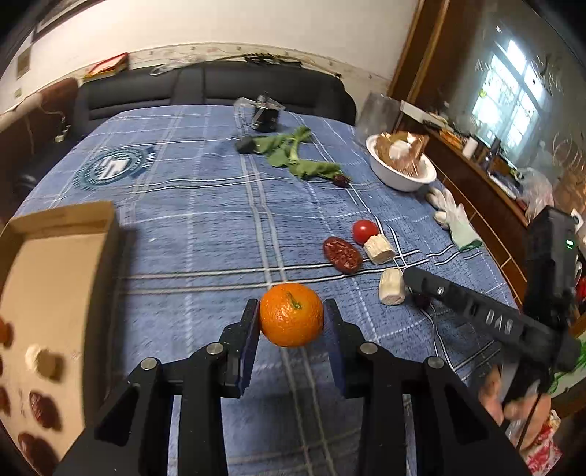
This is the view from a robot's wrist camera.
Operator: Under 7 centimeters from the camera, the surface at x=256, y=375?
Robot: no
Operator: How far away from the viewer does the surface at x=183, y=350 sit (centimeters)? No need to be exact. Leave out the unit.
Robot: 14
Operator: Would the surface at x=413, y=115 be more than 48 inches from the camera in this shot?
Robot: no
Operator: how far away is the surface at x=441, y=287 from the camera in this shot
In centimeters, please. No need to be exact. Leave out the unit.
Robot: 14
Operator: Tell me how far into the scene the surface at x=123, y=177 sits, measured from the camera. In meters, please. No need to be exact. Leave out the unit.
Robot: 0.25
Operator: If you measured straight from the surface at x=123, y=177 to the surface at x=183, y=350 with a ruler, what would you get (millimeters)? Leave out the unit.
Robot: 269
